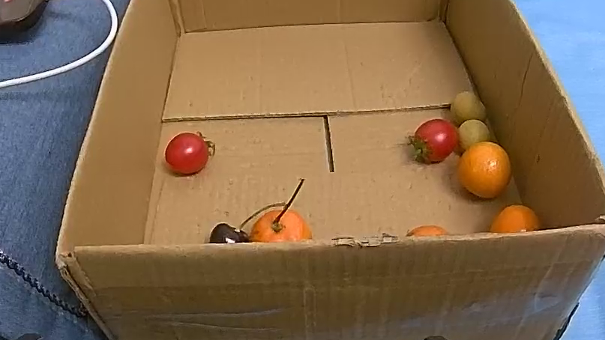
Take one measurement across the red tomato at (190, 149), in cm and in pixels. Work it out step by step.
Real size ~ 3.6 cm
Opposite edges: (169, 171), (204, 136)
Apparent size = sqrt((204 - 169)**2 + (171 - 136)**2) = 49 px
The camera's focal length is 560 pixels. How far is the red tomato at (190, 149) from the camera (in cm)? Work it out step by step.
Distance from the camera = focal length * real size / apparent size = 560 * 3.6 / 49 = 41.1 cm
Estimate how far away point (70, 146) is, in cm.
34.4
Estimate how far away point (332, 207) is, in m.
0.389
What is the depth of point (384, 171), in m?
0.402
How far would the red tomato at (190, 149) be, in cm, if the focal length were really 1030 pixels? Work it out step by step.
Distance from the camera = focal length * real size / apparent size = 1030 * 3.6 / 49 = 75.7 cm
